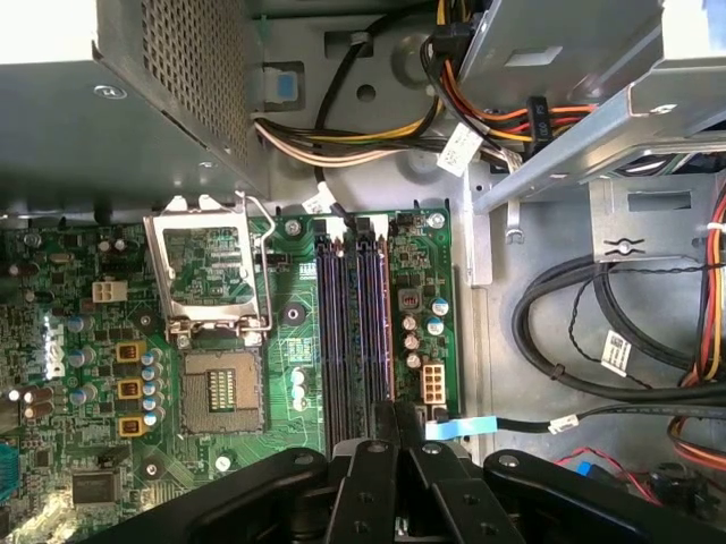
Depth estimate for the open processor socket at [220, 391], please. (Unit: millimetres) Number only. 223
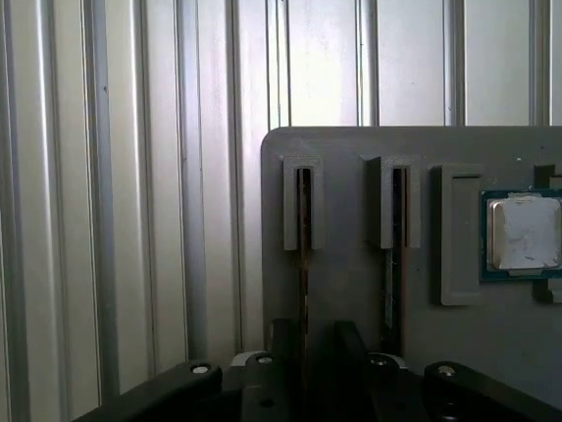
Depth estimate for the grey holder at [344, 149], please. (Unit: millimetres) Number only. 163
